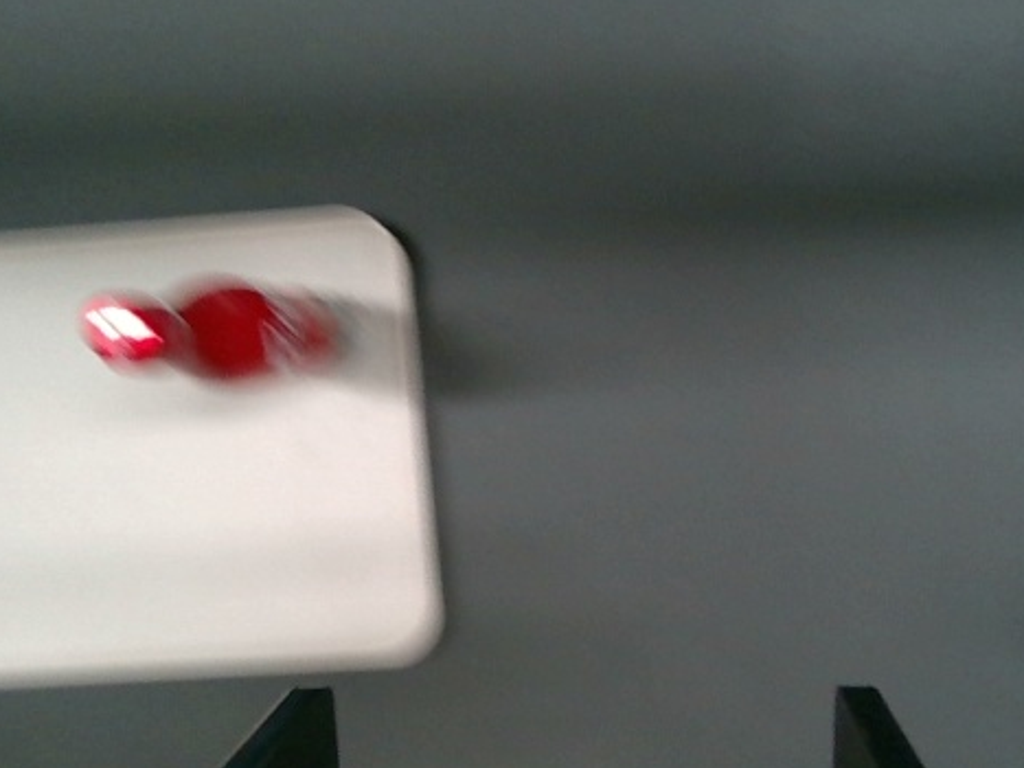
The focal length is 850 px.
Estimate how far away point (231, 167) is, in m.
0.494
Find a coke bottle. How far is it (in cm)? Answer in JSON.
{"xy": [224, 330], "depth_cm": 33.7}
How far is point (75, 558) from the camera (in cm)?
51.0
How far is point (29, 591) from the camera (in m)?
0.512
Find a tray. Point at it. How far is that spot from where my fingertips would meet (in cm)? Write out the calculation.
Where the fingertips would meet: at (575, 704), depth: about 15.5 cm
Tray: at (202, 543), depth: about 50.9 cm
Forward = object depth - fingertip depth = 50.9 - 15.5 = 35.4 cm
Right of the fingertips: about -24.8 cm
Down from the fingertips: about 2.5 cm
Distance = sqrt(forward^2 + right^2 + down^2) = sqrt(35.4^2 + (-24.8)^2 + 2.5^2) = 43.3 cm
